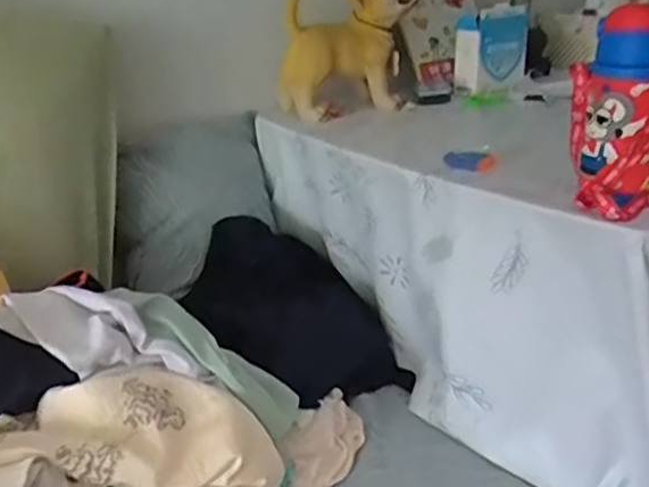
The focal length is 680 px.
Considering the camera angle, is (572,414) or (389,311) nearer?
(572,414)

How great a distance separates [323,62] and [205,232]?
12.92 inches

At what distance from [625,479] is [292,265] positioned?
54.1 cm

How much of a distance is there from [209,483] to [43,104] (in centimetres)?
51.8

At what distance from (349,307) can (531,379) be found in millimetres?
351

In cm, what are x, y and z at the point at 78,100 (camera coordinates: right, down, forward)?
(-32.6, -18.9, 90.0)

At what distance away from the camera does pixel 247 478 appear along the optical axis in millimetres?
707

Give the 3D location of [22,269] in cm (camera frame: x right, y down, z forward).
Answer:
(-39.0, 3.3, 87.9)

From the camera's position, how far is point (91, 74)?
90.5cm

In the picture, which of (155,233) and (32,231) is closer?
(32,231)

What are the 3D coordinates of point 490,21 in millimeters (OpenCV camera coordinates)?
(297, -398, 1216)

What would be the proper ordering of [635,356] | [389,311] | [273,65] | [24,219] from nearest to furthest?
[635,356] < [24,219] < [389,311] < [273,65]

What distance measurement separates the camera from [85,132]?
2.999ft

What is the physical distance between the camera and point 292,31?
1086 millimetres

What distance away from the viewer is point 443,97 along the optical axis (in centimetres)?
121.6

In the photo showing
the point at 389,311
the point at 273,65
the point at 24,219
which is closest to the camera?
the point at 24,219

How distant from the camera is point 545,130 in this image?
1023mm

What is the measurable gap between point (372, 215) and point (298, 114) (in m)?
0.265

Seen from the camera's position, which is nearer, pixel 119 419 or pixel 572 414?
pixel 119 419

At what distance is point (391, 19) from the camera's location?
1121 millimetres

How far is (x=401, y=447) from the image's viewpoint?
86.0 cm

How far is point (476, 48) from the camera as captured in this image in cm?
122.8

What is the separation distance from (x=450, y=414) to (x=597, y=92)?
42.7 cm
